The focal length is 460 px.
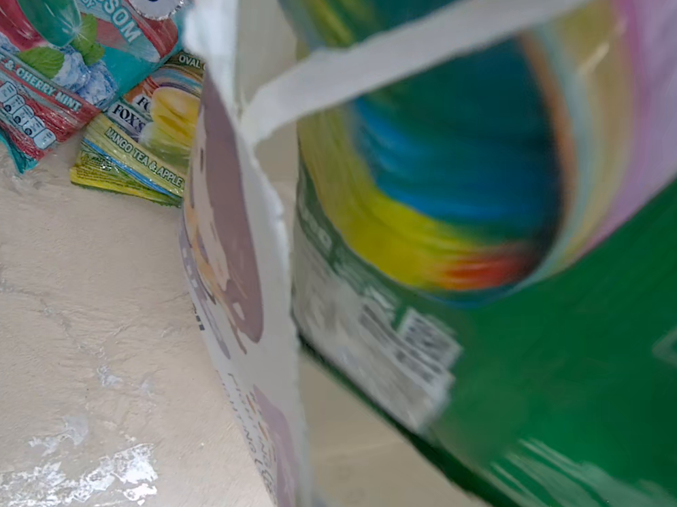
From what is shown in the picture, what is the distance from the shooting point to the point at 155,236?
0.312 m

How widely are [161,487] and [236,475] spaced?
51 millimetres

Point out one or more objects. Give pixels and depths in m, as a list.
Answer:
- teal packet (40, 35): 0.275 m
- yellow packet (145, 140): 0.296 m

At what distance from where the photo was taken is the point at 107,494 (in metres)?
0.278

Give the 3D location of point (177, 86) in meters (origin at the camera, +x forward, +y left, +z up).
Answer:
(0.305, 0.109, 0.103)

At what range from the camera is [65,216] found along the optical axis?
0.957 feet

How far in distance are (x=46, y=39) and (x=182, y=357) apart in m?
0.205

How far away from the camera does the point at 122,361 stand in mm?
293

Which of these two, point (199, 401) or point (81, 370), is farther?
point (199, 401)

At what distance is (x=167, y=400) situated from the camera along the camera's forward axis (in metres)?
0.300

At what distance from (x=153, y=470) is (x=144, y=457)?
0.42 inches

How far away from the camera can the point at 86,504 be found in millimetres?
272

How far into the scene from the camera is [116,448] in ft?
0.930

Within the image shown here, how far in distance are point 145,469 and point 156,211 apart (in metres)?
0.166

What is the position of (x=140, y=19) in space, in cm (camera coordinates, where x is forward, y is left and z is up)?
(28.3, 12.3, 13.4)

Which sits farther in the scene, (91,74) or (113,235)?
(113,235)

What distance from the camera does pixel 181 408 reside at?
302 mm
